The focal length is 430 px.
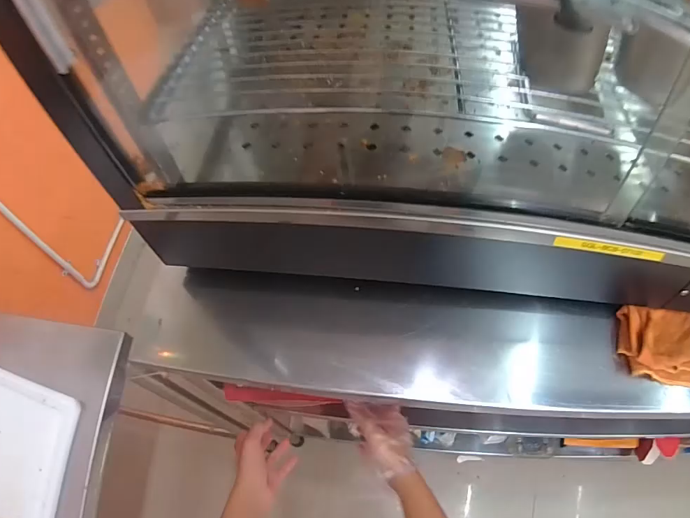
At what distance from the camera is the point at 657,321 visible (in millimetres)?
382

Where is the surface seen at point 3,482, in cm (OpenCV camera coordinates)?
(-41.6, 25.5, 34.4)

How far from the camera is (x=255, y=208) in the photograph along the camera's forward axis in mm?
366

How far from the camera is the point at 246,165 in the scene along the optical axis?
1.275ft

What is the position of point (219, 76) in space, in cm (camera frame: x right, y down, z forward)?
(-14.8, -22.2, 47.1)

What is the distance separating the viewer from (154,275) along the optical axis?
1.575 metres

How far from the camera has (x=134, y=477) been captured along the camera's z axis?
1062 mm

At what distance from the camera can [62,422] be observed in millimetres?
391

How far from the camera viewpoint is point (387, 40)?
1.604 feet

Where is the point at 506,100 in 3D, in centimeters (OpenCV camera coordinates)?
(17.1, -17.2, 41.6)

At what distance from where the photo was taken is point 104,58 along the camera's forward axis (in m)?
0.285

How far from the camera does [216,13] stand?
17.37 inches
